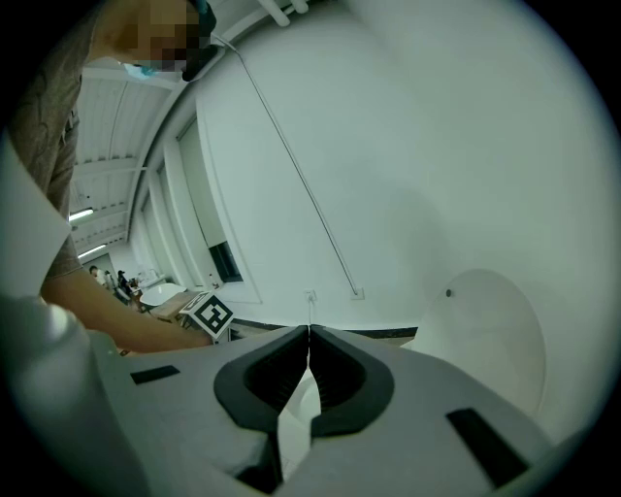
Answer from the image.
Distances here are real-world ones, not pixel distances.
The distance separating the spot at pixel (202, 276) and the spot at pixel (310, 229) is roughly 151.8 centimeters.
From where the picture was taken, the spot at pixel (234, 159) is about 92.2 centimeters away.
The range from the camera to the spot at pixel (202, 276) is 151.1 centimeters.
